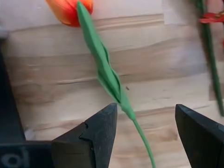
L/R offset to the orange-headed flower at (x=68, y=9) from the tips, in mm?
Estimate: 62 millimeters to the left.
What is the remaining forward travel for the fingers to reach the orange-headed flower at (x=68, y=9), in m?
0.034 meters.
